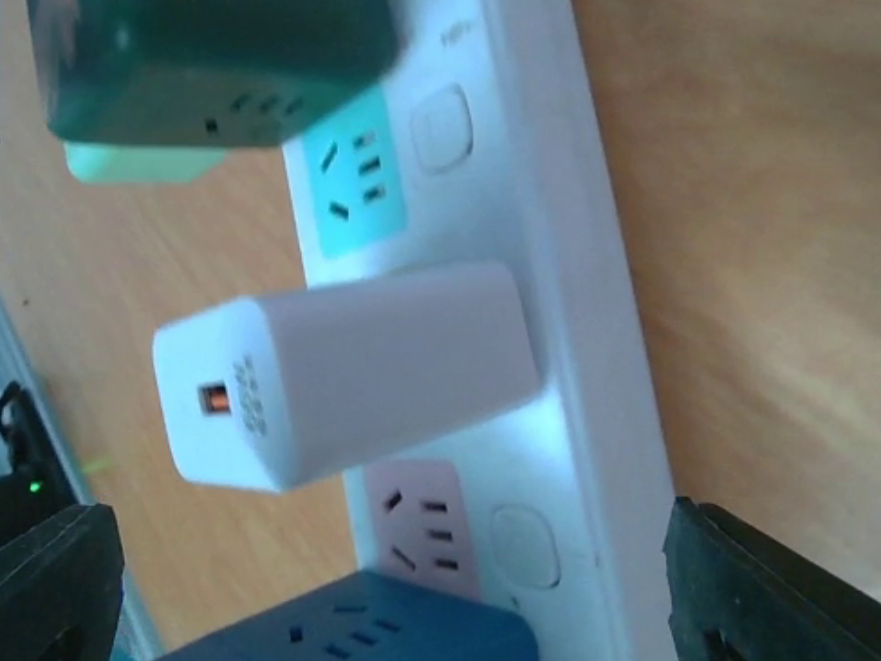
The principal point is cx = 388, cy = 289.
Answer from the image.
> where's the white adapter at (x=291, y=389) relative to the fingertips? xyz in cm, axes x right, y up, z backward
(-1.4, 2.0, -0.7)
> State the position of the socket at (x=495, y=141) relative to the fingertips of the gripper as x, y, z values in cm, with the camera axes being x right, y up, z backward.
(1.9, 6.1, -3.7)
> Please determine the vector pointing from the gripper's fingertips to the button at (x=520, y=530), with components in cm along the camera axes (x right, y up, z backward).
(2.5, -1.3, -4.1)
